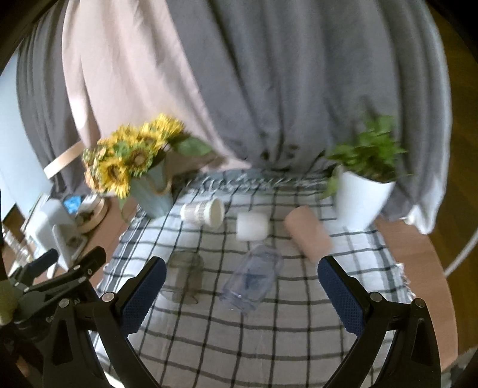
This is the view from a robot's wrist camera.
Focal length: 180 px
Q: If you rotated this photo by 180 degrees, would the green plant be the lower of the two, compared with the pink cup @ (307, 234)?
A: yes
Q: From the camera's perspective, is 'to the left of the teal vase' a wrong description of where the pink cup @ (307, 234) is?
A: yes
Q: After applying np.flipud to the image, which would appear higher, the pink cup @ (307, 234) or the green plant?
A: the pink cup
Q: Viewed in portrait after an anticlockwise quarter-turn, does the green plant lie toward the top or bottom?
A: top
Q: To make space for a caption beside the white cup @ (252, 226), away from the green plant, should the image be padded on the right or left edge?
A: left
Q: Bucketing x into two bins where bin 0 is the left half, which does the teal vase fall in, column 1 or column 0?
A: column 0
